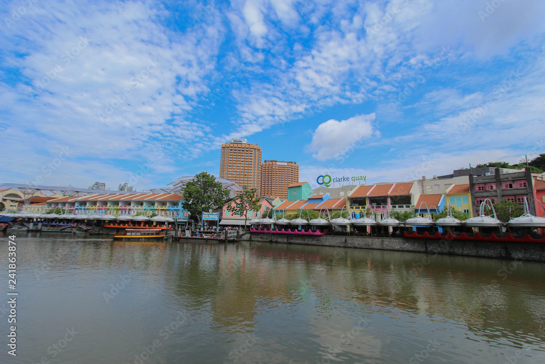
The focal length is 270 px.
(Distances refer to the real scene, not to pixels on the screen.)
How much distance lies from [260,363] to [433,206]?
37.3 meters

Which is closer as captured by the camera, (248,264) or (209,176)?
(248,264)

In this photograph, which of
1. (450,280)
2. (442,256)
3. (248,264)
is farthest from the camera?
(442,256)

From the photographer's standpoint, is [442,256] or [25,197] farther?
[25,197]

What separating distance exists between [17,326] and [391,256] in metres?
29.3

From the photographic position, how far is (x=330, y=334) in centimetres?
927

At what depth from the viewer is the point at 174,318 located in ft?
33.9

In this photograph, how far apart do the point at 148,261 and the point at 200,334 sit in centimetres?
1586

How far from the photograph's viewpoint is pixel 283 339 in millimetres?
8852

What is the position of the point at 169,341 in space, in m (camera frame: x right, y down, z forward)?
(-3.27, 5.07, 8.55)

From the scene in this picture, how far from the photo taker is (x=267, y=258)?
2694cm

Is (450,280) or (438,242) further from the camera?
(438,242)

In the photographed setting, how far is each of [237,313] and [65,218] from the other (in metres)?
59.0

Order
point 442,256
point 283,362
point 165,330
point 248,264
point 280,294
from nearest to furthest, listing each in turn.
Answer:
point 283,362
point 165,330
point 280,294
point 248,264
point 442,256

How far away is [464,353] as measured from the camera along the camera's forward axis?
325 inches

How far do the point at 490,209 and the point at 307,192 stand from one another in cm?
3508

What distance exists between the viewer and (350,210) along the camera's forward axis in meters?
43.7

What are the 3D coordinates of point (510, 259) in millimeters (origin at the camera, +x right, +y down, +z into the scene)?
(22685, 7363, 25516)

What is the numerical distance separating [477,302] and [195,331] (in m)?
13.1

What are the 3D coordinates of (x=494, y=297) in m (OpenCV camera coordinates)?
(11.35, 5.92, 13.74)

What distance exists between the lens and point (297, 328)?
31.6 ft

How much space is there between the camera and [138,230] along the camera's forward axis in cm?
4256

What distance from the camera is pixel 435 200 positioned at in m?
38.5
